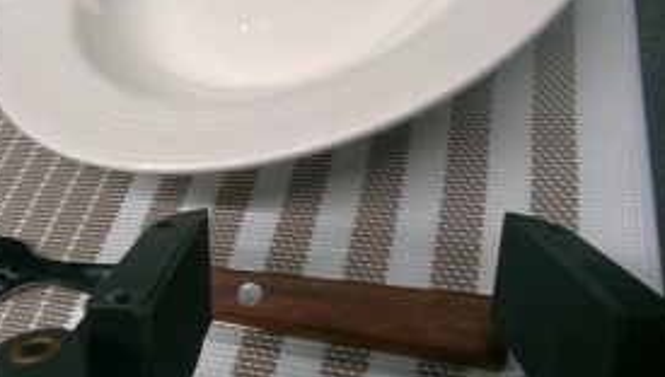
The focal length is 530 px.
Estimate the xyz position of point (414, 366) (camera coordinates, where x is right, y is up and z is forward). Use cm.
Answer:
(1.9, -4.2, 12.5)

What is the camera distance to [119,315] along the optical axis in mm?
65

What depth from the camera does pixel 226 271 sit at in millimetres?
140

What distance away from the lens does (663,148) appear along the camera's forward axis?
103.7cm

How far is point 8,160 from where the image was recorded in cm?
19.5

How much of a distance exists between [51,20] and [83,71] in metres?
0.035

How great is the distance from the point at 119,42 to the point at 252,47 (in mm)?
51

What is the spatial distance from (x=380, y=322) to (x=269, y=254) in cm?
4.1

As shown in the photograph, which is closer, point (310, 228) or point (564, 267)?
point (564, 267)

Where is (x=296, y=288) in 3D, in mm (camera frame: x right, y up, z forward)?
(-9, -25, 131)

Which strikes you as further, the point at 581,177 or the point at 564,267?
the point at 581,177

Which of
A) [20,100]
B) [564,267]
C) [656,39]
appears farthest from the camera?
[656,39]

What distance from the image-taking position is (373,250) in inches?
5.67

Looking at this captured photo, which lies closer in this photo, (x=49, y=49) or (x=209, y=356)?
(x=209, y=356)

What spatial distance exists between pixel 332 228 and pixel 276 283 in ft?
0.084

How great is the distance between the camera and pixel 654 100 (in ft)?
3.600

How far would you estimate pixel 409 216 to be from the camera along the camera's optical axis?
0.485ft

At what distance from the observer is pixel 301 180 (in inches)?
6.37

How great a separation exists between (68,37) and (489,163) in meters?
0.146

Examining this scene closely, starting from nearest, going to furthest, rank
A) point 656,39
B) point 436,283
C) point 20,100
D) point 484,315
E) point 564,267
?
point 564,267 → point 484,315 → point 436,283 → point 20,100 → point 656,39

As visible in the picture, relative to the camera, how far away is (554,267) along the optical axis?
79mm

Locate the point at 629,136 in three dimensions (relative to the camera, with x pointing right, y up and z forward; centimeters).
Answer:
(8.0, 1.4, 14.7)

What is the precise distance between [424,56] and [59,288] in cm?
12.8
